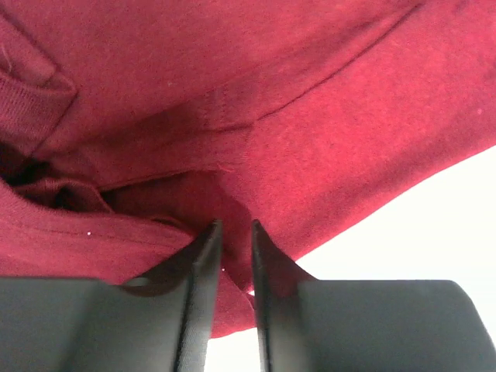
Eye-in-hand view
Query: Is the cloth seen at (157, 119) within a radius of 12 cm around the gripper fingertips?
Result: Yep.
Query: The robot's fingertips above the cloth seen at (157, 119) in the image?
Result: Nope.
